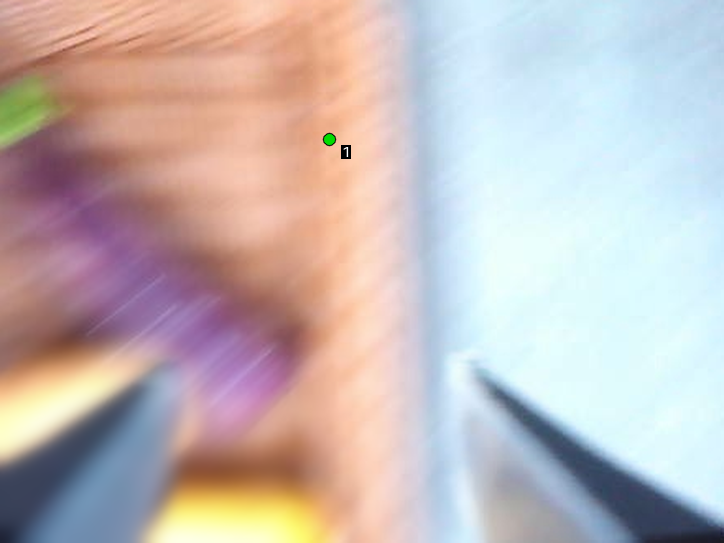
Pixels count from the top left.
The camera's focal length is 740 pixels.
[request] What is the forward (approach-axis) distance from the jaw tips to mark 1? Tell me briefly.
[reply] Approx. 190mm.
